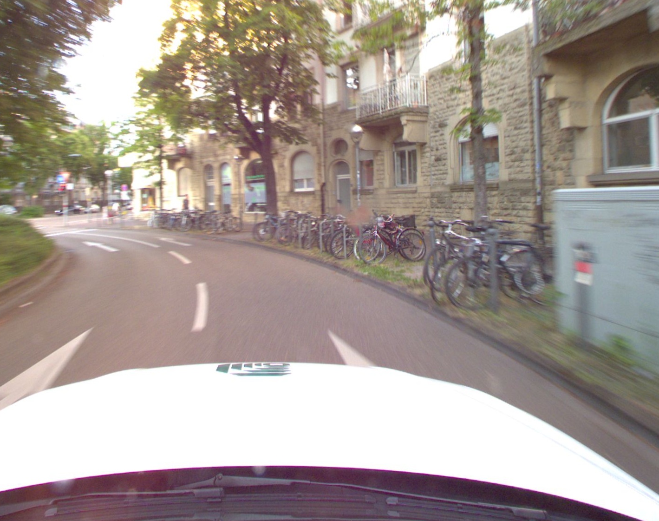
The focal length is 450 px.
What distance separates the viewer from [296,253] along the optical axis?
12669mm

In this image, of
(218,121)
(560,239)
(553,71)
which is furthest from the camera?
(218,121)

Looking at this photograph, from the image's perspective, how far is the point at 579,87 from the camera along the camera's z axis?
34.4 ft

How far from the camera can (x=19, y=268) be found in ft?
26.4

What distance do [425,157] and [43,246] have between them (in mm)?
12499

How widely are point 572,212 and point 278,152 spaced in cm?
1985

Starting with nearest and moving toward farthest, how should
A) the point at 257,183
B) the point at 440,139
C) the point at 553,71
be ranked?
the point at 553,71 → the point at 440,139 → the point at 257,183

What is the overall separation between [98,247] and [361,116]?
11.3 metres

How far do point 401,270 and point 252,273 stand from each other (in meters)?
2.98

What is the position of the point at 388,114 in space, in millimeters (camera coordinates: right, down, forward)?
(2016, -5101, 16048)

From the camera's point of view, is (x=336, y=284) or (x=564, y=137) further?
(x=564, y=137)

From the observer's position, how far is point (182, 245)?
15.6 meters

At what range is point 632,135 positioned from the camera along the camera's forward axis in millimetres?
12535

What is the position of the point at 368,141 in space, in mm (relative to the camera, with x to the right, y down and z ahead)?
(1443, -4615, 17763)

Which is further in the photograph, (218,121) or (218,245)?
(218,121)

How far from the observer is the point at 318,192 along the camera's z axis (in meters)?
21.5

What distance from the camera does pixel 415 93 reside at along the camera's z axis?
15.6m

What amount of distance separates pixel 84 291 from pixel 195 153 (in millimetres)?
22292

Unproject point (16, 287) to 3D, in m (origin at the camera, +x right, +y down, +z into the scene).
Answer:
(-5.37, 0.52, 7.07)

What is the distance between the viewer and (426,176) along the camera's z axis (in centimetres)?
1638

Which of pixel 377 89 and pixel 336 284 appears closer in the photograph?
pixel 336 284

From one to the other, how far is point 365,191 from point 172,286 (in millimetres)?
12272

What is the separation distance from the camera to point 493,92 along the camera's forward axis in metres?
13.0
